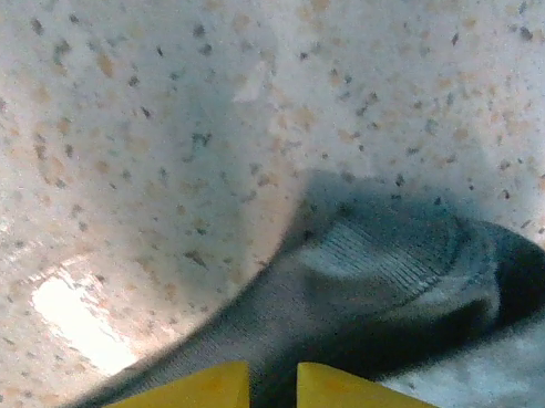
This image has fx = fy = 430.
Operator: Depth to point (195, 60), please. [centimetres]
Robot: 8.0 cm.
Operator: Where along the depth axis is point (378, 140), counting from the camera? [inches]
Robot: 3.7 in.
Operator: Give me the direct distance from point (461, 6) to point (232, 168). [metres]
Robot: 0.055 m.
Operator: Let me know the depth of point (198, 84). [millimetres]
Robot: 81 mm.
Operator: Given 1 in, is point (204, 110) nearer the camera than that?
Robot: No.
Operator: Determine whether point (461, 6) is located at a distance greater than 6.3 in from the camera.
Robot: No.
